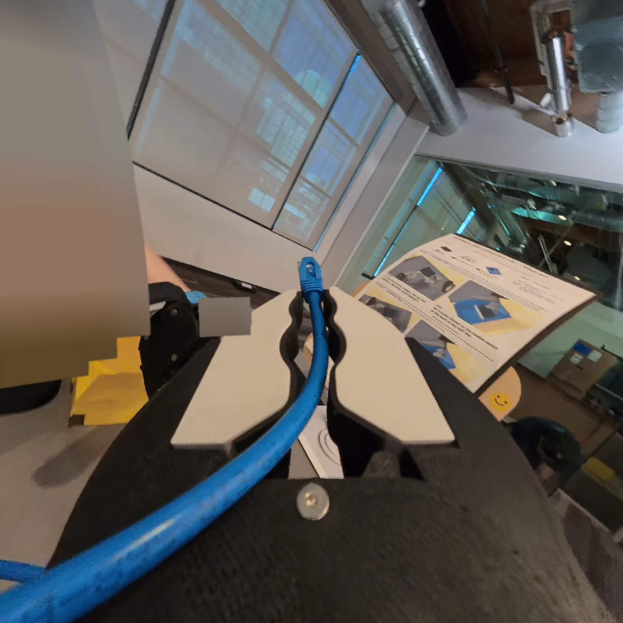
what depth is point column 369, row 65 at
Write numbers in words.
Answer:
two hundred ninety centimetres
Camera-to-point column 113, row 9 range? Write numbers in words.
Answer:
one hundred ninety-one centimetres
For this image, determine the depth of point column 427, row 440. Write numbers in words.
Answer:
six centimetres
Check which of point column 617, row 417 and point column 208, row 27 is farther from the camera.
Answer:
point column 617, row 417
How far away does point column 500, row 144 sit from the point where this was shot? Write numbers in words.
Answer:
two hundred sixty-four centimetres
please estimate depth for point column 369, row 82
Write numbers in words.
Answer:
three hundred four centimetres
